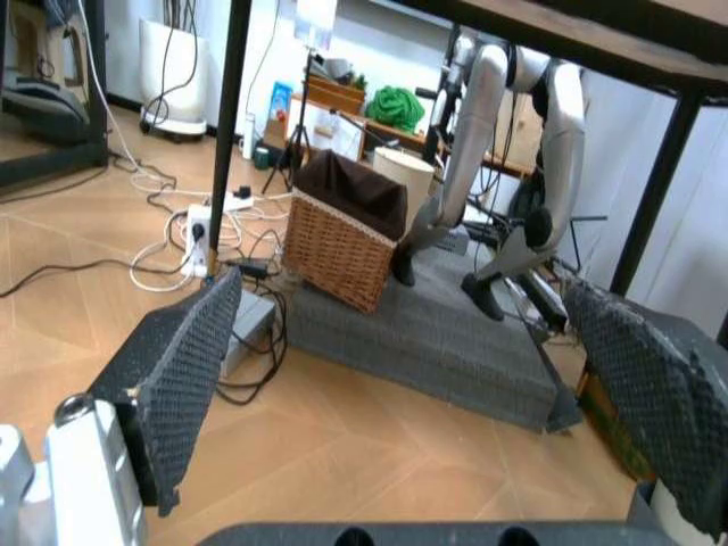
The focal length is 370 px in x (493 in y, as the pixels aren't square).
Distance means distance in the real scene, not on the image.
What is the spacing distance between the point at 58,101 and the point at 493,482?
203.4cm

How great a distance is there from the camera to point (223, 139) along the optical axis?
1.020 metres

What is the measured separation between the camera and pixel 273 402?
883 mm

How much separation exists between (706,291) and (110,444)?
149.0cm

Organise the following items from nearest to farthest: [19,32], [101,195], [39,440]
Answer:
[39,440] → [101,195] → [19,32]

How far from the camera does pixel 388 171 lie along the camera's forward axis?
1.386 metres

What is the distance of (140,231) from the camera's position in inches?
52.63

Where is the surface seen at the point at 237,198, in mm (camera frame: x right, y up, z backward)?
(-596, 270, -1753)

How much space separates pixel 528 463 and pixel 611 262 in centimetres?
106.4

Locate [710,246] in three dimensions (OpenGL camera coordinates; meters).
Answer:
(1.048, 0.063, -1.106)

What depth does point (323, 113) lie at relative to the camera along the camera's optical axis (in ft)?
7.486

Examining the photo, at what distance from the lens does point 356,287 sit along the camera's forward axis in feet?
3.456

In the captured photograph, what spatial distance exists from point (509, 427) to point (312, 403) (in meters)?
0.561

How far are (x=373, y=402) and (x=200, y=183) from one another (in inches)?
54.53

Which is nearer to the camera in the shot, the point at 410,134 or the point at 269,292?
the point at 269,292

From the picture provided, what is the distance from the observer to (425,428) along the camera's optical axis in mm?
950

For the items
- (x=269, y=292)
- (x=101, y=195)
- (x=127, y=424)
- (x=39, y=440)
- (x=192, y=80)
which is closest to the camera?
(x=127, y=424)

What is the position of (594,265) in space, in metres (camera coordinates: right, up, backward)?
(1.125, 0.031, -1.781)

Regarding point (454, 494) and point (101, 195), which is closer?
point (454, 494)

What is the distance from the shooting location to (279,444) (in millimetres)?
797

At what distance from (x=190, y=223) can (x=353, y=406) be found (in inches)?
26.71

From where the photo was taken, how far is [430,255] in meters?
1.590

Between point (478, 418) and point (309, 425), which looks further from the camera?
point (478, 418)
